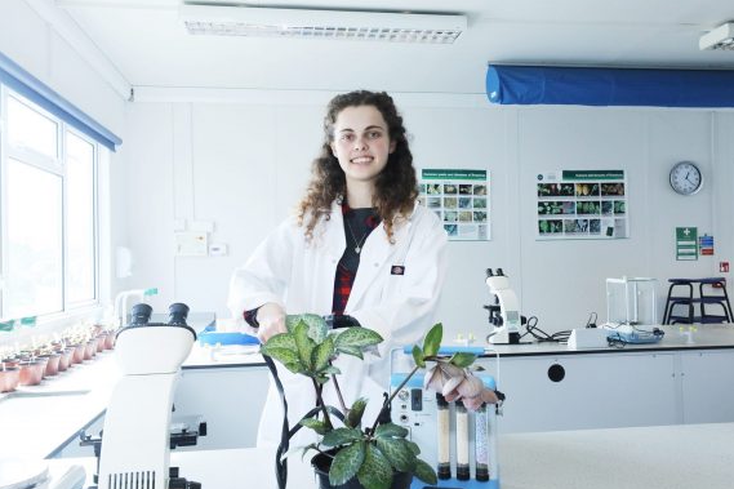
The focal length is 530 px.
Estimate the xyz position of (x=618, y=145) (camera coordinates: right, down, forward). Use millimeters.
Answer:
(2446, -965, 5138)

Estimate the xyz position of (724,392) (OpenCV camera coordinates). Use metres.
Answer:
(1.89, 0.78, 2.79)

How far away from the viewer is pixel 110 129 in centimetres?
411

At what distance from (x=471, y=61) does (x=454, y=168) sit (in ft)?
3.64

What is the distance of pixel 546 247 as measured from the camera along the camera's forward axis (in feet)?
16.6

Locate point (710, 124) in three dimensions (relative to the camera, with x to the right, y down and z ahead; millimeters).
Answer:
(3400, -1188, 5240)

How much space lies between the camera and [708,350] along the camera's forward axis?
109 inches

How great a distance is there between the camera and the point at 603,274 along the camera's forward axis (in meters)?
5.11

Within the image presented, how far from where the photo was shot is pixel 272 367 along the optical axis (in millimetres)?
825

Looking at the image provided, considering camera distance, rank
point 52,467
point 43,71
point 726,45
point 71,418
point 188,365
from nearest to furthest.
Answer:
point 52,467 → point 71,418 → point 188,365 → point 43,71 → point 726,45

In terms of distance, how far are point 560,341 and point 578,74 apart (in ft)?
7.46

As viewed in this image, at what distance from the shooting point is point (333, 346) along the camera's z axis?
2.34 ft

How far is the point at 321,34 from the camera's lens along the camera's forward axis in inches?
135

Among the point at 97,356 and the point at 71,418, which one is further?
the point at 97,356

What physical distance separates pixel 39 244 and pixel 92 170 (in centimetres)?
107

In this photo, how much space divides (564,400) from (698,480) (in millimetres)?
1760

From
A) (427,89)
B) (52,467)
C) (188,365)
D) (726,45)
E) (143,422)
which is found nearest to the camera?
(143,422)

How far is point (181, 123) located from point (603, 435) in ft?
14.1

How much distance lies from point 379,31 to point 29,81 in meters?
2.02

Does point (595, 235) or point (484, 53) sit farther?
point (595, 235)

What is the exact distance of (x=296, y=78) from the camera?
4.42 meters

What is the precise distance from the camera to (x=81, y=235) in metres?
3.93

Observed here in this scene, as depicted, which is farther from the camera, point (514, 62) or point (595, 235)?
point (595, 235)
